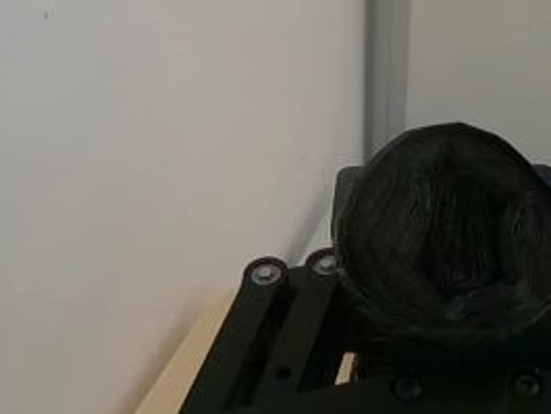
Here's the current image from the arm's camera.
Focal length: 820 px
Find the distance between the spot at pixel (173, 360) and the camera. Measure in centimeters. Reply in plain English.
The distance from the camera to the spot at pixel (173, 360) comes out to 48.9 cm.
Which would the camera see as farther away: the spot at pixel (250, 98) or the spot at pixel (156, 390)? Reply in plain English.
Seen from the camera, of the spot at pixel (250, 98) and the spot at pixel (156, 390) the further one is the spot at pixel (250, 98).
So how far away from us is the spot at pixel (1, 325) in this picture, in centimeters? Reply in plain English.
Looking through the camera, the spot at pixel (1, 325) is about 34.4 cm away.
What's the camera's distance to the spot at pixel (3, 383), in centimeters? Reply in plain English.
Looking through the camera, the spot at pixel (3, 383) is about 35.5 cm away.
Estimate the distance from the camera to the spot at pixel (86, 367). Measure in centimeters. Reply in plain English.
In camera coordinates, the spot at pixel (86, 367) has a depth of 41.3 cm.
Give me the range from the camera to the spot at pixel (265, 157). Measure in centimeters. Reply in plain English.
Measured from the camera, the spot at pixel (265, 157) is 58.0 cm away.
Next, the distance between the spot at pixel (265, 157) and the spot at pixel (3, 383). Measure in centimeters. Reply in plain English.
Straight-line distance, the spot at pixel (265, 157) to the spot at pixel (3, 383): 26.8 cm.
